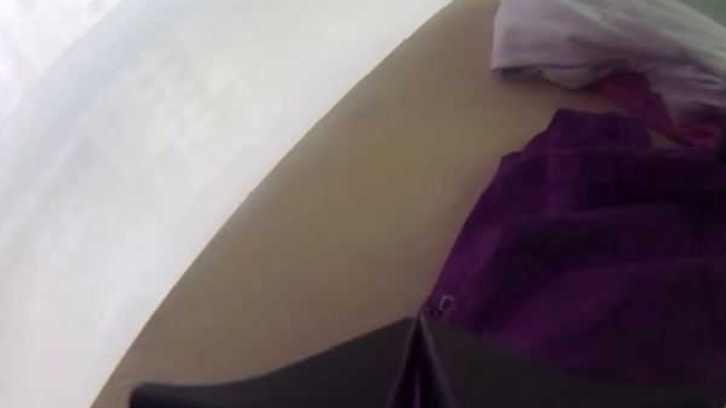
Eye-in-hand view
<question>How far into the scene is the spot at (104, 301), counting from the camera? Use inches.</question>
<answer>18.7 inches</answer>
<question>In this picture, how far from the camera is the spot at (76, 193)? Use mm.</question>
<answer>418 millimetres</answer>
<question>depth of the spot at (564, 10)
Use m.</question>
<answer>0.329 metres</answer>
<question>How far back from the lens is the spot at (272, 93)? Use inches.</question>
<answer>22.8 inches</answer>
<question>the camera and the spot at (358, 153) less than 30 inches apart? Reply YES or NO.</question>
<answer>YES</answer>
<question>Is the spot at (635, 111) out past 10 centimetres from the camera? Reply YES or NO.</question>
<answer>YES</answer>
